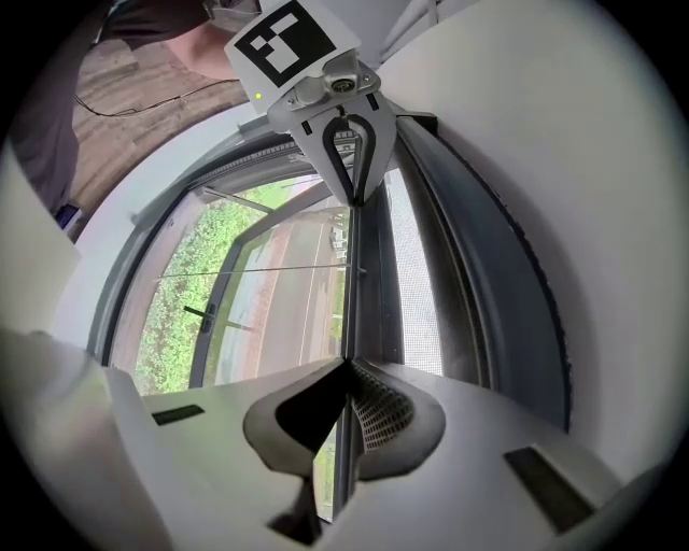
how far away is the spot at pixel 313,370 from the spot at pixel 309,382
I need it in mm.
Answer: Approx. 14 mm.
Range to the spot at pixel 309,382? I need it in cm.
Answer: Approx. 7.5 cm.
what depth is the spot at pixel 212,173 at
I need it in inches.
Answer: Approx. 15.2 in.
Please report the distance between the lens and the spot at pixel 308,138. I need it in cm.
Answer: Approx. 11.8 cm.
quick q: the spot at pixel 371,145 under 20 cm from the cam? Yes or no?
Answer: Yes.
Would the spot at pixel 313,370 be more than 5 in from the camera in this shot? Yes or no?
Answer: No.
